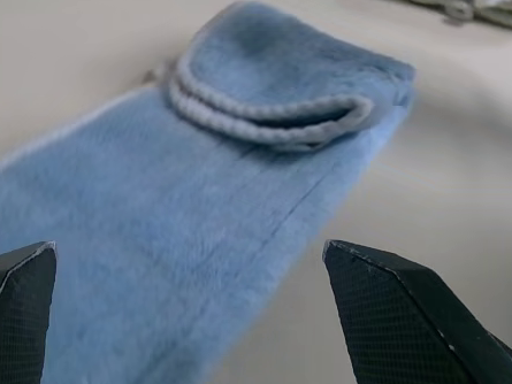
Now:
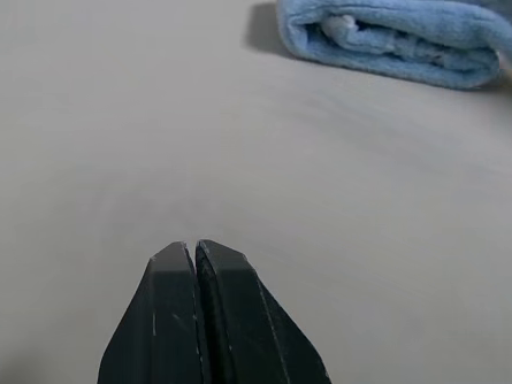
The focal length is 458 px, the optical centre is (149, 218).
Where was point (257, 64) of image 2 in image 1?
hidden
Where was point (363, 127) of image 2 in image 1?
hidden
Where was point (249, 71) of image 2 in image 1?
hidden
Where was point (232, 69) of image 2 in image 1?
hidden
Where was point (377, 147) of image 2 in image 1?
hidden
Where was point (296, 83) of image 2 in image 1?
hidden
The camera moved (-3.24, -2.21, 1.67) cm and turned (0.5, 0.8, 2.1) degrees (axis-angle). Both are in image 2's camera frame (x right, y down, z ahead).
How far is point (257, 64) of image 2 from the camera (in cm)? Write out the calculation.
In image 1: hidden, so can't triangulate
Depth by eye: about 31.9 cm
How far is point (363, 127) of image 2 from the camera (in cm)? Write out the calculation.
In image 1: hidden, so can't triangulate
Depth by eye: about 26.4 cm
